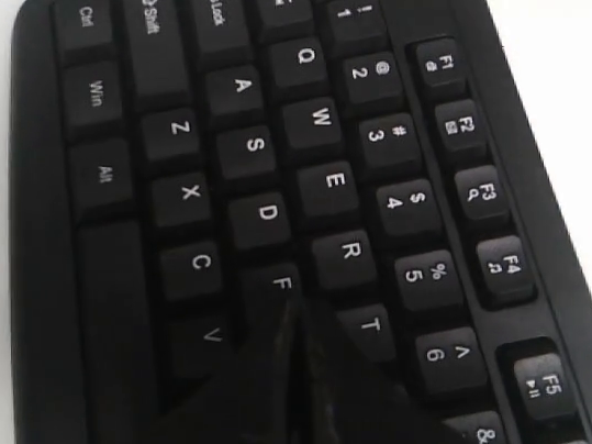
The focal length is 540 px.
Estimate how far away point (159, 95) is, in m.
0.152
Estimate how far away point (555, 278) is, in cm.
13.6
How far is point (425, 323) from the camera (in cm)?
13.3
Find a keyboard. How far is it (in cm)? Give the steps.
Location: (270, 139)
Edge pixels: (11, 237), (567, 237)
Span in the image = 567 − 11 = 556 px
Actual span ≈ 14.6 cm
Depth = focal length × actual span / span in the image = 540 × 14.6 / 556 = 14.2 cm
